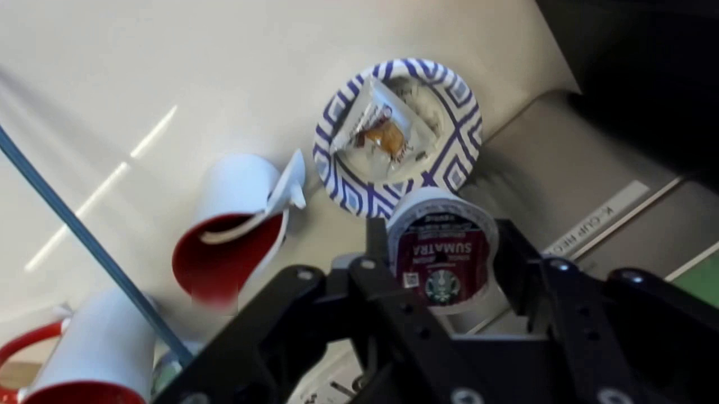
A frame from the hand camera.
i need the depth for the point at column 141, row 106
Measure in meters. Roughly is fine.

0.32

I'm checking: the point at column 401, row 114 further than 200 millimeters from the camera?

yes

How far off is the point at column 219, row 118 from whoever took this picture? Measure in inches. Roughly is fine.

13

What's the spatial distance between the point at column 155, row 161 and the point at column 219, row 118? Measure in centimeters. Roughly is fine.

7

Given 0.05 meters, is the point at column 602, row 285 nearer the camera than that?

no

